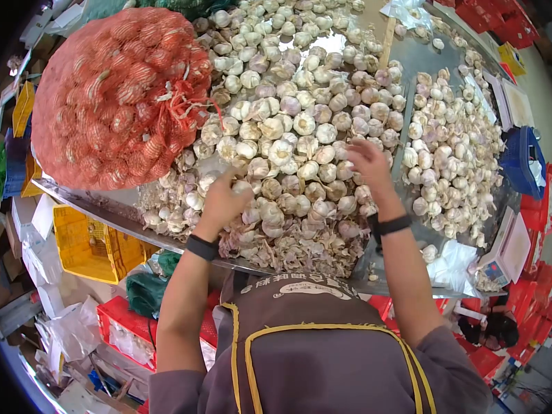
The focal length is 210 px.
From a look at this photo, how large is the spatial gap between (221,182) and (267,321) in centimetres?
26.9

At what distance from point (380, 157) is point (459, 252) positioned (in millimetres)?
580

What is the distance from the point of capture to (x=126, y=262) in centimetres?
89.6

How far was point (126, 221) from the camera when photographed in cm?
52.0

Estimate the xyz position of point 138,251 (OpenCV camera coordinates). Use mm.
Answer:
(-806, 255, 1027)

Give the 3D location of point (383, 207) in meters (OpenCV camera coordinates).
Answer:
(0.198, 0.000, 0.355)

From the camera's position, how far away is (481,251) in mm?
577

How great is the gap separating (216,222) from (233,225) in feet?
0.479

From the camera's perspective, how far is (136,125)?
311 millimetres

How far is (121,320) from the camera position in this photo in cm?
139.5

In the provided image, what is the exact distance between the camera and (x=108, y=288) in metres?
1.503

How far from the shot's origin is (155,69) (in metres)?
0.278

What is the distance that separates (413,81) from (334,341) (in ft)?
2.497

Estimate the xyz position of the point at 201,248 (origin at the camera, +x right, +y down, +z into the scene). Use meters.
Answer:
(-0.129, 0.070, 0.346)

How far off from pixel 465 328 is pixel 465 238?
1.728 metres

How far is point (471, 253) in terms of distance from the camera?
56.6 cm

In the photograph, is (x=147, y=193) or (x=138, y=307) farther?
(x=138, y=307)

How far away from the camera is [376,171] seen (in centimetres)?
36.0

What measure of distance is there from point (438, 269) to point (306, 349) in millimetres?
663
